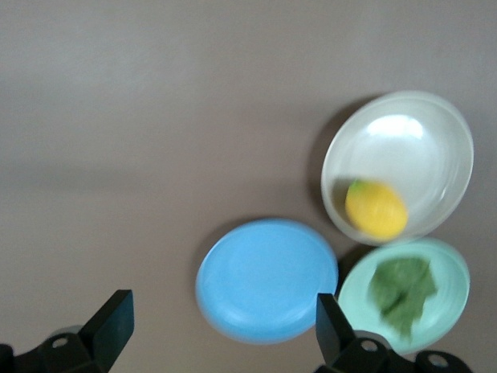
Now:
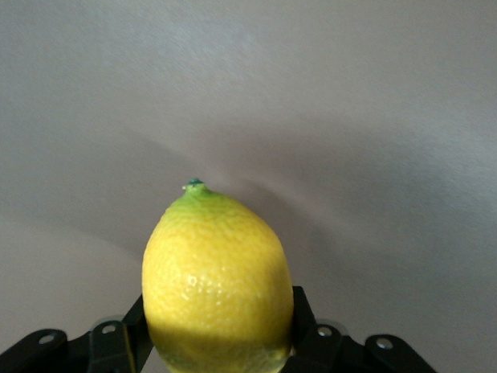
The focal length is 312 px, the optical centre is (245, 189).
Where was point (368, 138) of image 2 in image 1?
[144, 101]
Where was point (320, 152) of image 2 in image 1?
[127, 115]
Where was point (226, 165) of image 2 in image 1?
[89, 135]
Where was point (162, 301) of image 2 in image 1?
moved
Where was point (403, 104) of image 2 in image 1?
[152, 81]
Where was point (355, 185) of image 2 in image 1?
[150, 124]
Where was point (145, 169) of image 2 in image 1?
[53, 151]
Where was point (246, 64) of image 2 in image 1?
[77, 87]
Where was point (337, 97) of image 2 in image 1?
[122, 88]
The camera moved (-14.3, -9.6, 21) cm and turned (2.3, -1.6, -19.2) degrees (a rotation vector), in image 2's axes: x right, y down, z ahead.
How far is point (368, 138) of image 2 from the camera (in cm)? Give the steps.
Match in image 1: (144, 101)
Lens distortion: small
Corrected for the turn = (144, 101) rotated by (-2.3, 1.6, 19.2) degrees = (186, 89)
Disparity in x = 186 − 368 = -182 px
Pixels from centre = 186 − 245 = -59 px
Depth = (focal length × move right − pixels from centre × move ahead) / disparity = (312 × (-14.3) − (-59) × 21) / (-182) = (-4461.6 − (-1239)) / (-182) = -3222.6 / (-182) = 17.7 cm
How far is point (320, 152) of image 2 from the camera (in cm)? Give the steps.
Match in image 1: (127, 115)
Lens distortion: small
Corrected for the turn = (127, 115) rotated by (-2.3, 1.6, 19.2) degrees = (166, 96)
Disparity in x = 166 − 320 = -154 px
Pixels from centre = 166 − 245 = -79 px
Depth = (focal length × move right − pixels from centre × move ahead) / disparity = (312 × (-14.3) − (-79) × 21) / (-154) = (-4461.6 − (-1659)) / (-154) = -2802.6 / (-154) = 18.2 cm
